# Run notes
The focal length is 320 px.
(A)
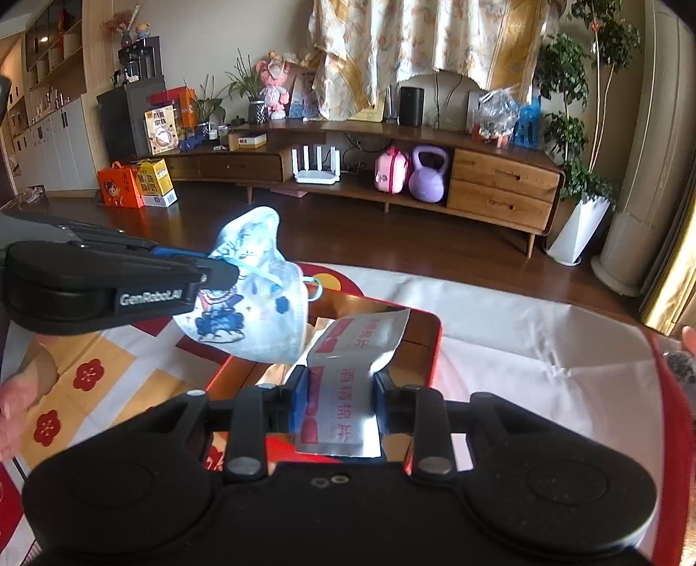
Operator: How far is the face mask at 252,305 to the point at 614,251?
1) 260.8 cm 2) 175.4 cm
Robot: 2
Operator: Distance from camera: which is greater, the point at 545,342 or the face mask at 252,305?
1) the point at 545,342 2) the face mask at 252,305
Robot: 1
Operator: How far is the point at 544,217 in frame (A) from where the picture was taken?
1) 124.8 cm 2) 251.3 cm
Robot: 1
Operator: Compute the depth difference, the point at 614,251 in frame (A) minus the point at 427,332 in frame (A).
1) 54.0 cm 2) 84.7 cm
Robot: 2
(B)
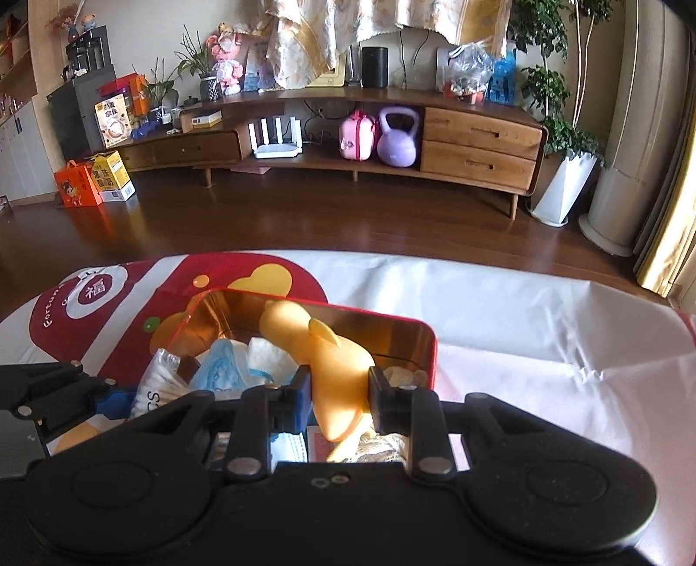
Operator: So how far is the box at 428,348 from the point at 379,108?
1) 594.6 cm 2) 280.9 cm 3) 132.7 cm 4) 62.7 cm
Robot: 3
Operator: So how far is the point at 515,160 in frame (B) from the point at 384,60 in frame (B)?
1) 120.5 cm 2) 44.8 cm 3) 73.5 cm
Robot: 3
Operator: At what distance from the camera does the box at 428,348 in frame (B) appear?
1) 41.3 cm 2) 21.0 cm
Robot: 2
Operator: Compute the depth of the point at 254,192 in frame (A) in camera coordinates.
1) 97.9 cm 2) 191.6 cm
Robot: 2
